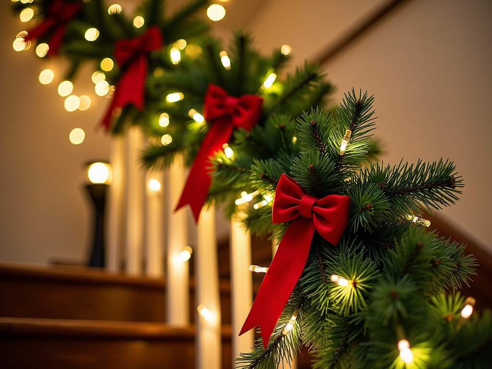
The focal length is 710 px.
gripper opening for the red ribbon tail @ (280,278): 3.5 cm
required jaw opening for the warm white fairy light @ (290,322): 0.7 cm
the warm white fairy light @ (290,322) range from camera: 80.2 cm
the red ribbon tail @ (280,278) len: 15.4 cm
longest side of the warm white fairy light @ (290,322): 3.4 cm
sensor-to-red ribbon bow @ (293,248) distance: 81.5 cm
